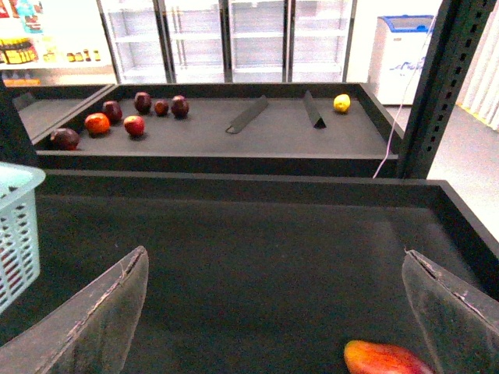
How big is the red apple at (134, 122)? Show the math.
Physical size ~ 7.6 cm
Edge pixels: (134, 115), (134, 136)
Apparent size = 136 - 115 = 21 px
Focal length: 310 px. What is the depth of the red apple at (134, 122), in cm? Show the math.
Distance from the camera = focal length * physical size / apparent size = 310 * 7.6 / 21 = 112.2 cm
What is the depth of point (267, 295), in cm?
57.8
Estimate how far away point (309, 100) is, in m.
1.367
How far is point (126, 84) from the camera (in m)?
1.492
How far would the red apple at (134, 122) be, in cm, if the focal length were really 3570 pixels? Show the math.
Distance from the camera = focal length * physical size / apparent size = 3570 * 7.6 / 21 = 1292.0 cm
